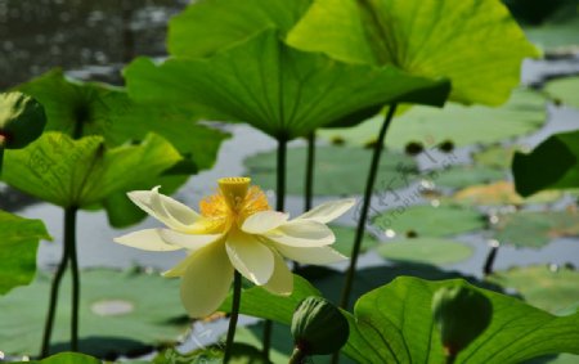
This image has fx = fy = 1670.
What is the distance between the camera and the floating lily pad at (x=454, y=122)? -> 343.0 cm.
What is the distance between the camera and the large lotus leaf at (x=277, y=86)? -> 196.9 cm.
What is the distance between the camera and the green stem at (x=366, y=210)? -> 213.6 cm.
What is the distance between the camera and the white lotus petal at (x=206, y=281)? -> 125.6 cm.
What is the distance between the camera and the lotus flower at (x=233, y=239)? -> 128.2 cm.
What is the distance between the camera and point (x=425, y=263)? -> 260.1 cm.
